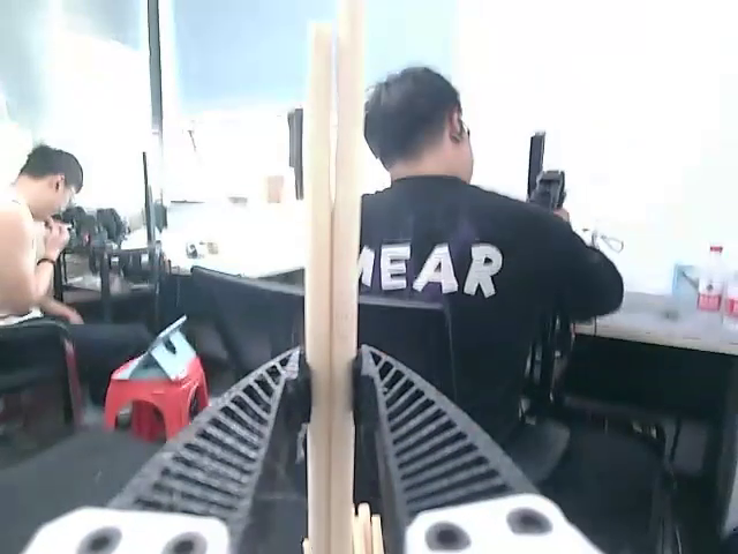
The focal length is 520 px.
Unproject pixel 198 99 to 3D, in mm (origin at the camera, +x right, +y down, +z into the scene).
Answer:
(-655, -682, 2106)

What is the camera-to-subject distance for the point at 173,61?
6.994 ft

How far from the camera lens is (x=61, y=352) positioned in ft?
4.880

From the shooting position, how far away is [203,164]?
2.127 metres

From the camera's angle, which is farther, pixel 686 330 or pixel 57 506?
pixel 686 330

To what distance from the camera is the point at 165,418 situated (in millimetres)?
1342

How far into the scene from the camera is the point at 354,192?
0.409 feet

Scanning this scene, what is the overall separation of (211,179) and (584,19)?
142.9cm

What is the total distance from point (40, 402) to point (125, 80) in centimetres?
133.8

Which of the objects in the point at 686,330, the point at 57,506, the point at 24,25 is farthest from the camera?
the point at 24,25

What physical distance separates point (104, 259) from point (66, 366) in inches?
19.37

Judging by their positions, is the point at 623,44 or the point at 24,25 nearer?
the point at 623,44

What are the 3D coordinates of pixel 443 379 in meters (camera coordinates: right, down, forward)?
(0.100, 0.135, 0.650)

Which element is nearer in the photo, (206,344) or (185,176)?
(206,344)

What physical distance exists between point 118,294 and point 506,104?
1.374m

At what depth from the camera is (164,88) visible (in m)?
2.168

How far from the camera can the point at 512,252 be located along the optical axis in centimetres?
78.5

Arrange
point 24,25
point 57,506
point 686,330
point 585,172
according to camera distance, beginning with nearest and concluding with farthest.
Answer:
point 57,506
point 686,330
point 585,172
point 24,25

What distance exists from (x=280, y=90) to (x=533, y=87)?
916 mm

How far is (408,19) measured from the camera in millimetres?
1647

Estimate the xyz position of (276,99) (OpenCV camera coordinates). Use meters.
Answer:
(-0.322, -0.635, 1.956)

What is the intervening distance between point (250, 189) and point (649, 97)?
137.0 centimetres

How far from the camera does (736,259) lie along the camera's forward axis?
121.0 centimetres
